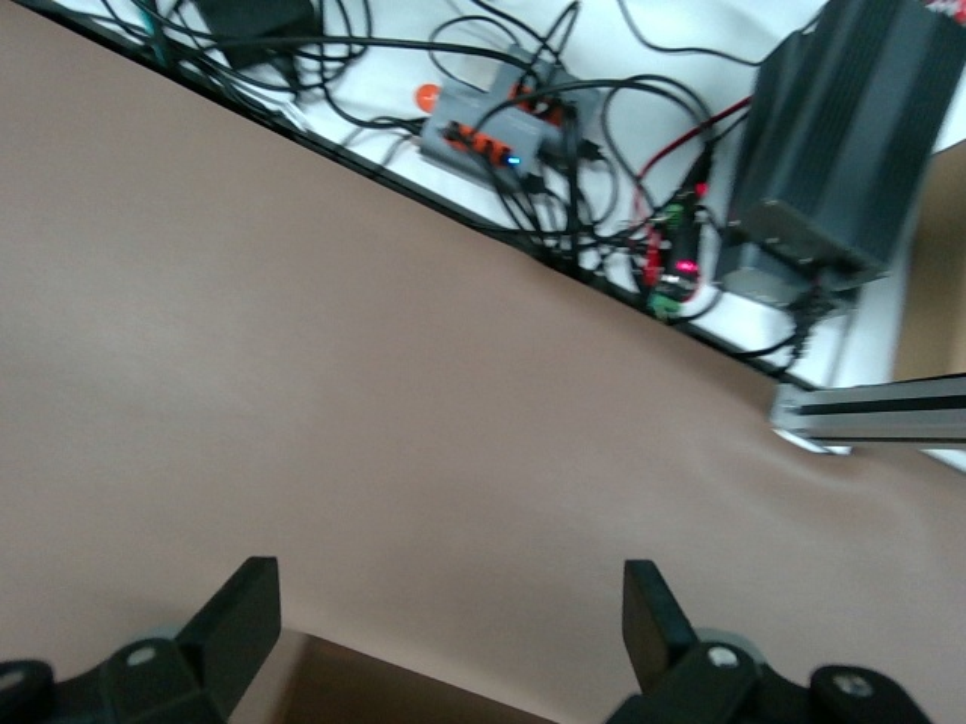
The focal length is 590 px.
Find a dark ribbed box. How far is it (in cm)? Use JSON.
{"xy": [838, 136], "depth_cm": 45.8}
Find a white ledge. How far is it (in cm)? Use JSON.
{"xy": [636, 46], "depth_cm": 56.5}
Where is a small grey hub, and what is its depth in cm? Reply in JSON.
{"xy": [491, 133], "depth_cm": 49.1}
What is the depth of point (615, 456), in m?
0.509
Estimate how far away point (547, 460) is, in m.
0.497
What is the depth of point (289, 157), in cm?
48.5
